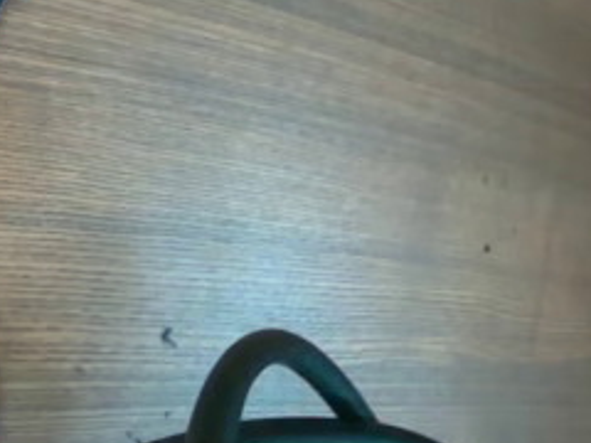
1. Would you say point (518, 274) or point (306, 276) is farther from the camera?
point (518, 274)
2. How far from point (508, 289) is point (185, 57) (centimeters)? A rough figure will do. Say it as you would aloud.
twenty-four centimetres
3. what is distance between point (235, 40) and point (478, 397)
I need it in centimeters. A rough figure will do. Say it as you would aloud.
twenty-four centimetres
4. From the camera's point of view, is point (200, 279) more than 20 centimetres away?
yes
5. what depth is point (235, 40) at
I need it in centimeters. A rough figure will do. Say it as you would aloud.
thirty-three centimetres
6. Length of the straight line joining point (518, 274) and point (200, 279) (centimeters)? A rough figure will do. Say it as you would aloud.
twenty-one centimetres
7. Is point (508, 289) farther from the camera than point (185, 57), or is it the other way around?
point (508, 289)
